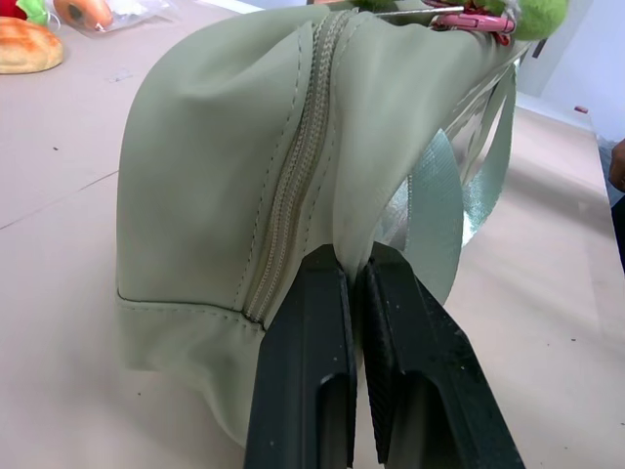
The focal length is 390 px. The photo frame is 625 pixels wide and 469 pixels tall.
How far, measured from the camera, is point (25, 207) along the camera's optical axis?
0.811 ft

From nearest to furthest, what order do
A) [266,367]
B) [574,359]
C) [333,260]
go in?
[266,367], [333,260], [574,359]

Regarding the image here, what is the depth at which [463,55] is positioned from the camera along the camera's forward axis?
106mm

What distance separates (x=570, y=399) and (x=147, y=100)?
0.819 feet

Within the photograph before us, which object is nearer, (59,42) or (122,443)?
(122,443)

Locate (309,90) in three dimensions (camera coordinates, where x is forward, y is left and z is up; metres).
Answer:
(0.094, 0.001, 0.035)

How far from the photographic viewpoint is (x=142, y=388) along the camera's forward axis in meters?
0.173

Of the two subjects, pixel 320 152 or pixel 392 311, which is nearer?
pixel 392 311

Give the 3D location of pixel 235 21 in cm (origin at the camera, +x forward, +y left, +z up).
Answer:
(10.9, 2.2, 6.1)

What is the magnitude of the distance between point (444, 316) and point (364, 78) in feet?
0.186

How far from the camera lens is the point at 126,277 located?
0.119 m

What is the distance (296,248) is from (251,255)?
0.014 metres

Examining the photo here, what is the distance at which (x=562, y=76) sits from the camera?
794 mm

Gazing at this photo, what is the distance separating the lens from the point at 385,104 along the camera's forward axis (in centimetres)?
8.9

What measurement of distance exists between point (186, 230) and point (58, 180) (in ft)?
0.737

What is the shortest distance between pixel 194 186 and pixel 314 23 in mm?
53

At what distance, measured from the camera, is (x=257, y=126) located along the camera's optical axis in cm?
9.6

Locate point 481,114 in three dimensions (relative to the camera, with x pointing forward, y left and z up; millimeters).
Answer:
(187, -81, 58)

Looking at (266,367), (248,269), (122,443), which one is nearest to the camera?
(266,367)

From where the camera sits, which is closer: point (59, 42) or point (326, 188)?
point (326, 188)

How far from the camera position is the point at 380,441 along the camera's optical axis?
7.0 centimetres

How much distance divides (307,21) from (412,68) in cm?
3.2

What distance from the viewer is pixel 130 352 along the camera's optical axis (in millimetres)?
135
